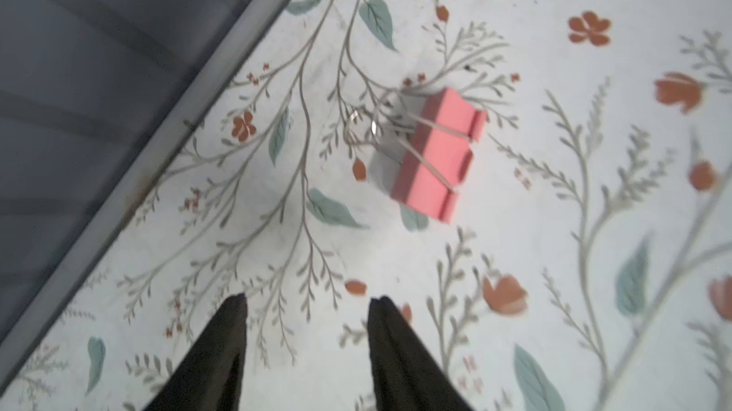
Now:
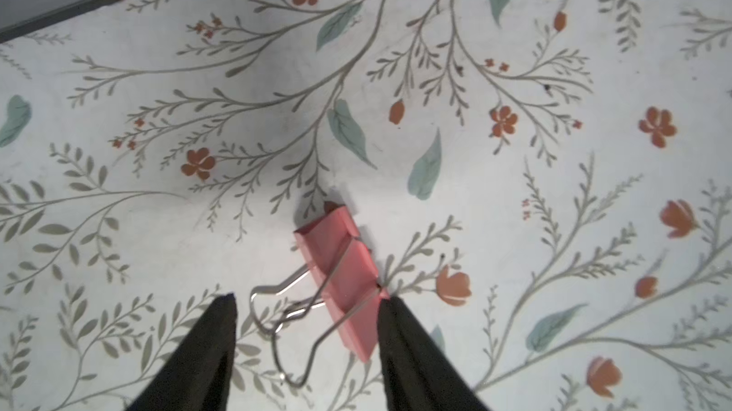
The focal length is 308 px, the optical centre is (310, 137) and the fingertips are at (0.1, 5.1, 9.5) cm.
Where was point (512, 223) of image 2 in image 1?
[519, 199]
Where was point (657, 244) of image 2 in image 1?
[678, 128]
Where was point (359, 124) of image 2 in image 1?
[335, 199]
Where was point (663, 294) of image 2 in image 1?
[728, 171]
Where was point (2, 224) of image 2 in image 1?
out of view
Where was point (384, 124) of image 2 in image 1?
[354, 186]
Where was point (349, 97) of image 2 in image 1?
[316, 183]
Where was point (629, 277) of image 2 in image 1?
[675, 178]
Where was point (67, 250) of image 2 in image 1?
out of view
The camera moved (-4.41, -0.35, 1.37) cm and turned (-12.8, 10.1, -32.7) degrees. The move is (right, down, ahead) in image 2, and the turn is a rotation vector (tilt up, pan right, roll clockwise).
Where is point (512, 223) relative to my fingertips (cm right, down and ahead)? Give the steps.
Match in image 1: (519, 199)
Lens distortion: small
With the camera's turn undone = (519, 199) rotated by (12.8, -10.1, 32.7) degrees = (403, 206)
Shift in x = 403 − 512 = -109 px
Pixels from centre = 403 − 310 = 93 px
Depth = (focal length × move right − pixels from centre × move ahead) ÷ shift = (308 × (-4.41) − 93 × 1.37) ÷ (-109) = (-1358.28 − 127.41) ÷ (-109) = -1485.69 ÷ (-109) = 13.6 cm
Right of the camera ≈ 8.9 cm
Down from the camera ≈ 3.6 cm
From the fingertips = (right, down, depth) − fingertips = (8.9, 3.6, 13.6) − (0.1, 5.1, 9.5) = (8.8, -1.5, 4.1) cm
Would closing now pinch that exact spot? no
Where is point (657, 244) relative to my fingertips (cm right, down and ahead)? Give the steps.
Match in image 1: (678, 128)
Lens distortion: small
With the camera's turn undone = (678, 128) rotated by (12.8, -10.1, 32.7) degrees = (537, 221)
Shift in x = 537 − 657 = -120 px
Pixels from centre = 537 − 310 = 227 px
Depth = (focal length × move right − pixels from centre × move ahead) ÷ shift = (308 × (-4.41) − 227 × 1.37) ÷ (-120) = (-1358.28 − 310.99) ÷ (-120) = -1669.27 ÷ (-120) = 13.9 cm
Right of the camera ≈ 15.7 cm
Down from the camera ≈ 4.5 cm
From the fingertips = (right, down, depth) − fingertips = (15.7, 4.5, 13.9) − (0.1, 5.1, 9.5) = (15.6, -0.6, 4.4) cm
Would closing now pinch that exact spot? no
